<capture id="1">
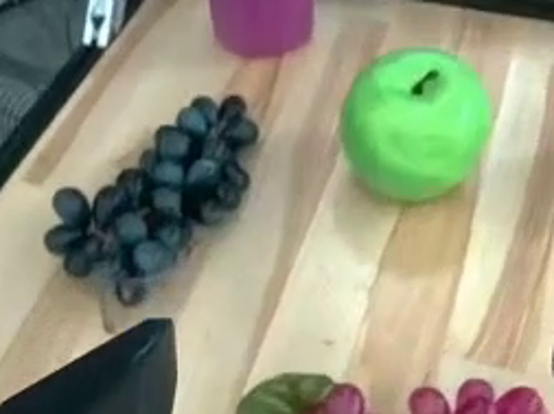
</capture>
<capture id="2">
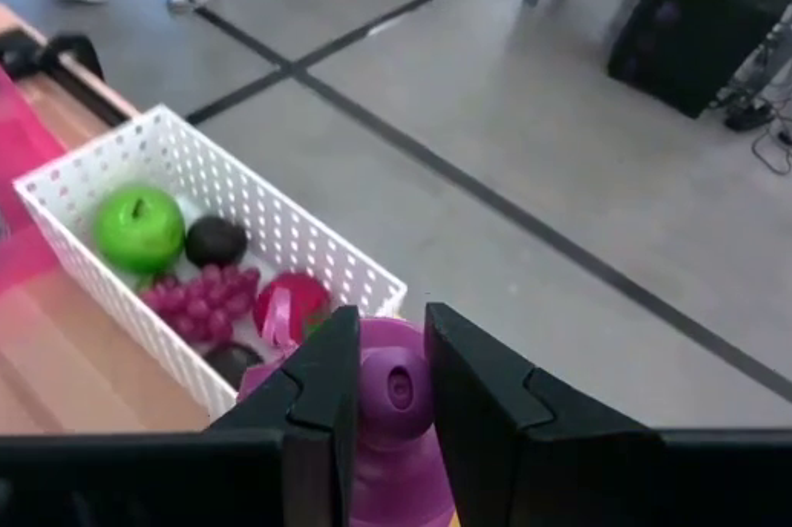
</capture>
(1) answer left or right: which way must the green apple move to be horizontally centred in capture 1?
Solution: left
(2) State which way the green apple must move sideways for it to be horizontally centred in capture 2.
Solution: right
